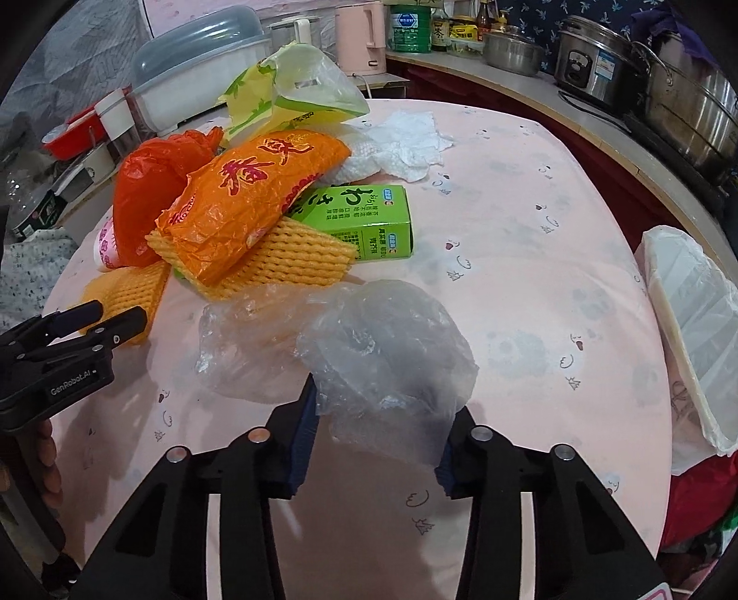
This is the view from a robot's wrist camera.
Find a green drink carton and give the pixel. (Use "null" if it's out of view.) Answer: (369,221)
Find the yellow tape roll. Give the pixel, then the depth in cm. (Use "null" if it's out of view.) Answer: null
